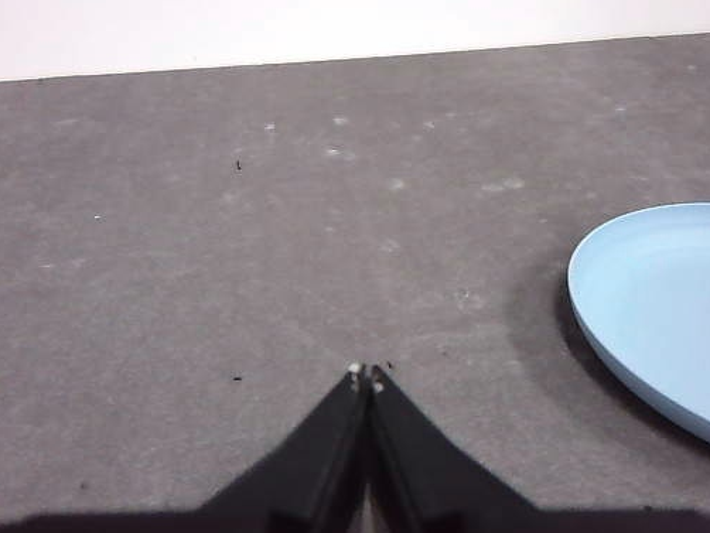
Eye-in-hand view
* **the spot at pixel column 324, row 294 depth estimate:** 358mm
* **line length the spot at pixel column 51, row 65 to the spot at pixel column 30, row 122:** 142mm
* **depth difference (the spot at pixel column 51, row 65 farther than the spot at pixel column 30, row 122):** 108mm
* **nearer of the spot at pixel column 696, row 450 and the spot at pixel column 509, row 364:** The spot at pixel column 696, row 450
